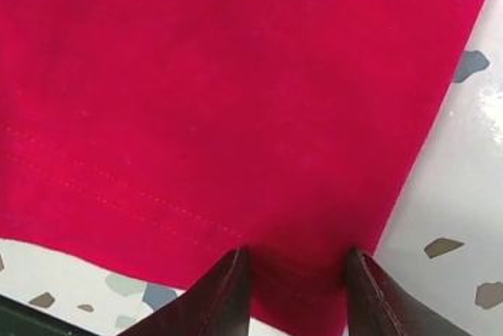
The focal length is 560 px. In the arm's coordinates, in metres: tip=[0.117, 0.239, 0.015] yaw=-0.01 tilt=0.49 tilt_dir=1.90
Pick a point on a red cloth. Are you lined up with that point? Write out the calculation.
Red cloth: at (149, 59)
Spot straight below the gripper: (298, 257)
Error right in the picture ≈ -0.036 m
Error up in the picture ≈ 0.052 m
Picture right, in the arm's axes = (cos(yaw), sin(yaw)) = (cos(-0.01), sin(-0.01)) = (1.000, -0.010)
Picture up, in the arm's axes = (-sin(yaw), cos(yaw)) = (0.010, 1.000)
Move = error right × picture right + error up × picture up = -0.036 × (1.000, -0.010) + 0.052 × (0.010, 1.000) = (-0.035, 0.052) m
Goal = tip + move = (0.117, 0.239) + (-0.035, 0.052) = (0.082, 0.291) m
Length of the move = √((-0.035)² + 0.052²) = 0.063 m
Lined up (within 0.02 m)? 0.063 ≥ 0.02, so no
